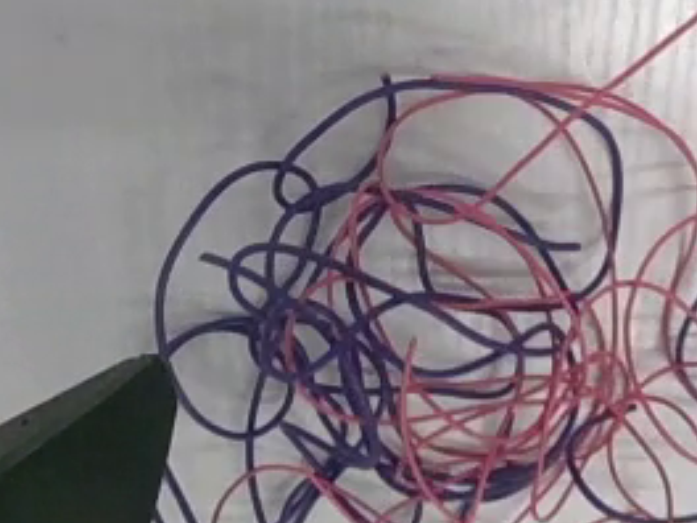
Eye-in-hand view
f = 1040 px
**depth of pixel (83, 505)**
Around 12.0 centimetres.

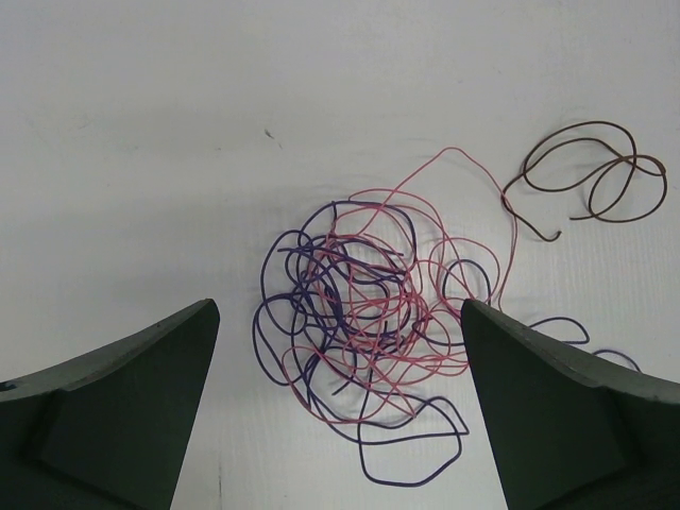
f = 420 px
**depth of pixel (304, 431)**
Around 27.9 centimetres.

